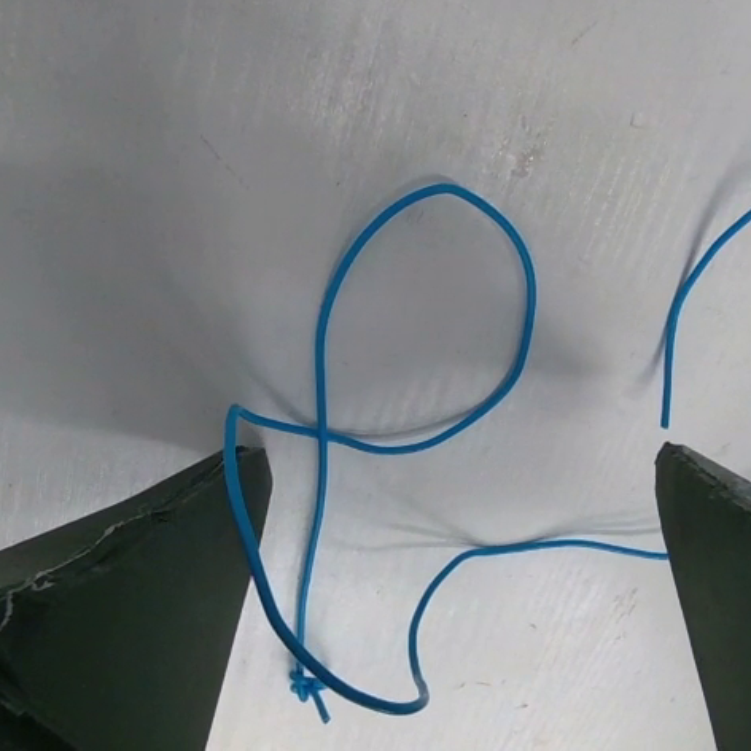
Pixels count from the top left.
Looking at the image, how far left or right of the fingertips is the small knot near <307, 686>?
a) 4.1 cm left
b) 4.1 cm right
a) 4.1 cm left
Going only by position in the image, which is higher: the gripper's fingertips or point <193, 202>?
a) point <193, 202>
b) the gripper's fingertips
a) point <193, 202>
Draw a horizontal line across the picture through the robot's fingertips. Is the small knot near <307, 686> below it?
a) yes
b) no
a) yes
